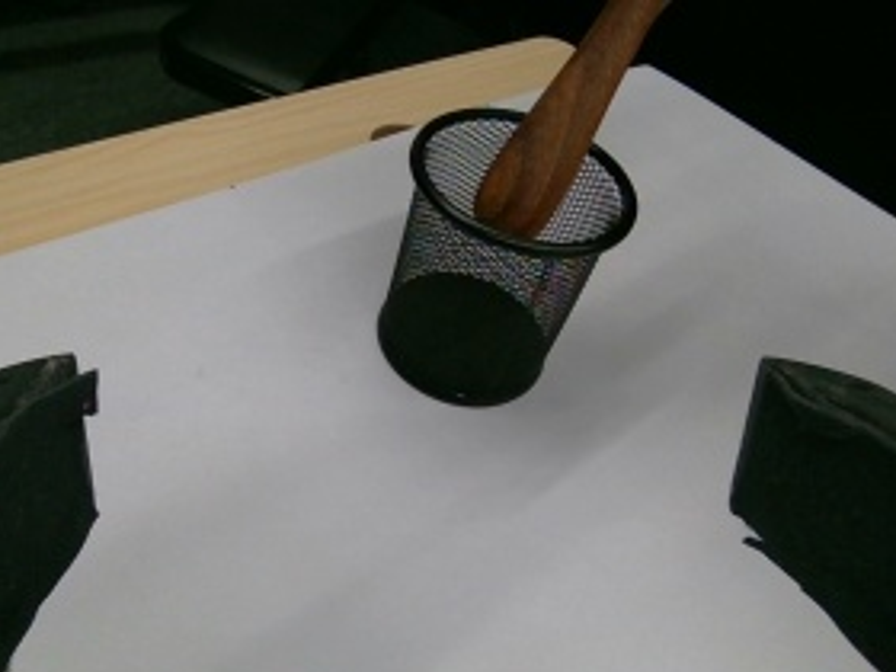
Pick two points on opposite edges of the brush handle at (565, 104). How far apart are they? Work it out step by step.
True span ≈ 2.2 cm
Edge pixels: (544, 92), (597, 123)
Span in the image = √((597 - 544)² + (123 - 92)²) = 61 px
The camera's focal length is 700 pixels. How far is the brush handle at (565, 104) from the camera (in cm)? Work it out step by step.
Distance from the camera = focal length · true span / span in the image = 700 · 2.2 / 61 = 25.2 cm
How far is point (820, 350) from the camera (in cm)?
38.3
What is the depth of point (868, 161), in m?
0.540
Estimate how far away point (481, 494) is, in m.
0.292
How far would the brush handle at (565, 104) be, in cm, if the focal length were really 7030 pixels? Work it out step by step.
Distance from the camera = focal length · true span / span in the image = 7030 · 2.2 / 61 = 253.5 cm
